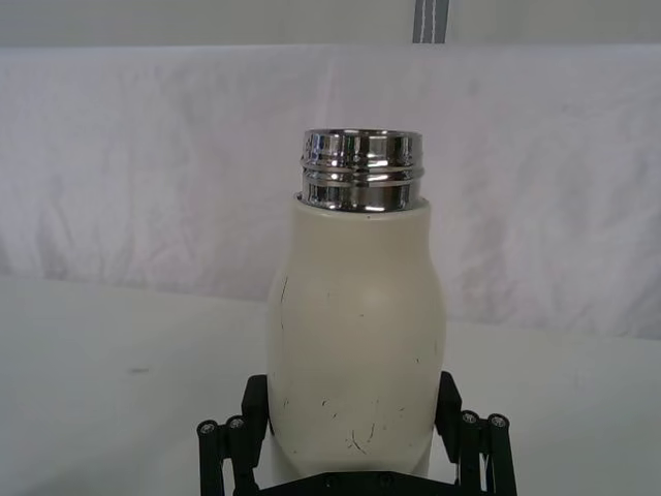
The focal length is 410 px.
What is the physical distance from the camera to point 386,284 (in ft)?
0.414

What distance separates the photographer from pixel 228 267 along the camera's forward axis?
58.6cm

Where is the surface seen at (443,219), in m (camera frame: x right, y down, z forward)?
(0.137, -0.044, 0.510)

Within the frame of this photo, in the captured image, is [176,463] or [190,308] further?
[190,308]

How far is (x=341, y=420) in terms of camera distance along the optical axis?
0.443ft

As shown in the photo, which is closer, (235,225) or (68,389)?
(68,389)

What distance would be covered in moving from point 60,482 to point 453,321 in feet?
1.274

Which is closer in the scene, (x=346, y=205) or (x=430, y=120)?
(x=346, y=205)

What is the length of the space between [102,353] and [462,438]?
14.91 inches

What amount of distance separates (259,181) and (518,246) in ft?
1.118

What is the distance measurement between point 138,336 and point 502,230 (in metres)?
0.440

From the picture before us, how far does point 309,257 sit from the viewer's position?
128mm

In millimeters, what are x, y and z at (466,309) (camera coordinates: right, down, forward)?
(176, 73, 541)

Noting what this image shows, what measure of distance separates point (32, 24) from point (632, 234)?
1071 millimetres

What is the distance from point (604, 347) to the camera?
424 millimetres

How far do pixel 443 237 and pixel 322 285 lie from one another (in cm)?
41.8

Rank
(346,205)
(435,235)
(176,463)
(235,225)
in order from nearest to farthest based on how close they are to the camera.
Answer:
(346,205), (176,463), (435,235), (235,225)

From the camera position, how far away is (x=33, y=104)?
560 mm

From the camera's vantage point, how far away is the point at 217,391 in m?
0.354

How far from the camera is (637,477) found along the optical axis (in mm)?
274

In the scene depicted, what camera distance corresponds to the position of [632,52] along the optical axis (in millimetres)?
432

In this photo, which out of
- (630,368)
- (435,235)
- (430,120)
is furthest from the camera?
(435,235)

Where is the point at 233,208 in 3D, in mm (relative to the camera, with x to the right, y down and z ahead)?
(-137, -63, 555)
